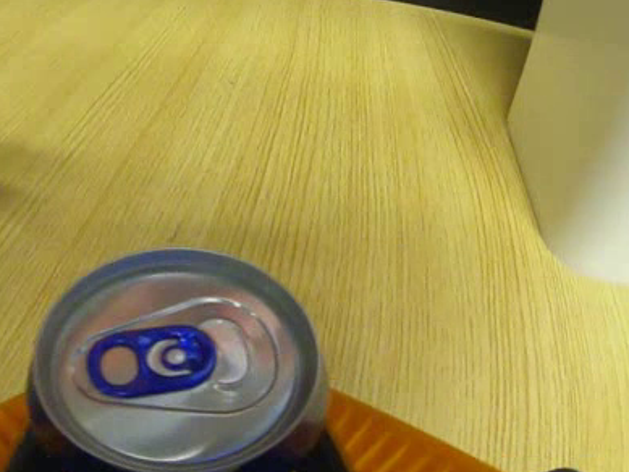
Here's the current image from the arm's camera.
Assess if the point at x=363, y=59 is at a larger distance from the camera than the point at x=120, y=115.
Yes

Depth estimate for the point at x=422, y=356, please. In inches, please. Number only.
8.6

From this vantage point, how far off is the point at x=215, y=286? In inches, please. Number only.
4.3

